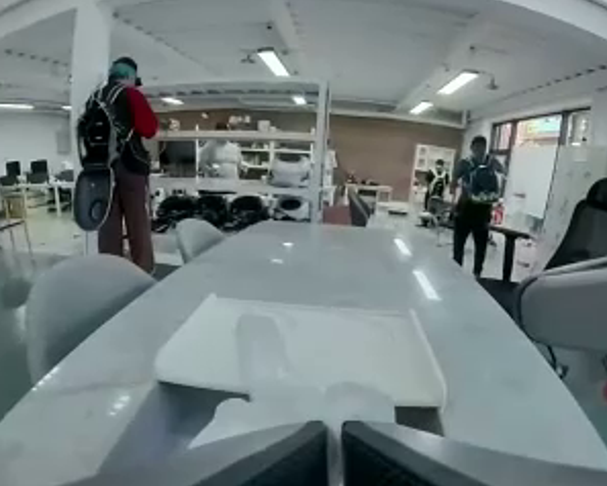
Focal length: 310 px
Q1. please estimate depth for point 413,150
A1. Depth: 16.3 feet.

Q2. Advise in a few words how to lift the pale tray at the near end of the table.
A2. Grip its rim and keep it level.

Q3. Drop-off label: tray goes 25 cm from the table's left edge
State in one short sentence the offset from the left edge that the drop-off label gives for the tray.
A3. The label gives an offset of 25 cm.

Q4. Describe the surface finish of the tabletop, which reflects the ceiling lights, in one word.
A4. Glossy

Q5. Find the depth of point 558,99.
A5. Close to 11.6 feet.

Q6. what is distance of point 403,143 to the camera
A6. About 16.4 feet from the camera.

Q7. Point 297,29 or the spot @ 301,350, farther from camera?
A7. Point 297,29.

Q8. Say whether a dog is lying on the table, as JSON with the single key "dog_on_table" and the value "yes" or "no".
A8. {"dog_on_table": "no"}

